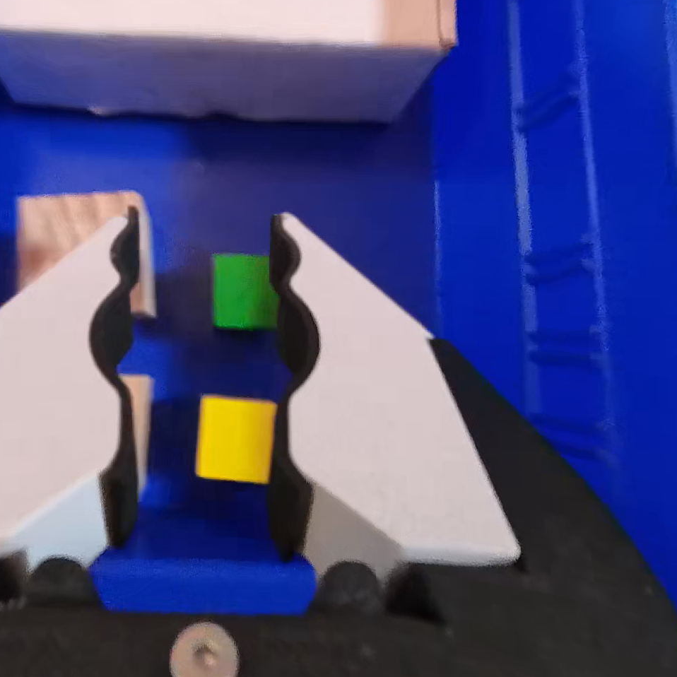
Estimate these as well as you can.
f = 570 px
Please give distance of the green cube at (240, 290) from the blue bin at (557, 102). 0.109 metres
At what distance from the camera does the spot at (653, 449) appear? 0.151 metres
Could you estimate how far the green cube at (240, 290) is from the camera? 0.190 metres
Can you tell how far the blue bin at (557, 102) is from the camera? 0.174 metres
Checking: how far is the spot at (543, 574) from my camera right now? 0.071 metres
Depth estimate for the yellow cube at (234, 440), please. 0.187 metres
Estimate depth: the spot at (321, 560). 0.079 metres
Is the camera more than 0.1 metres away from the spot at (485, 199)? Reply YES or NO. YES
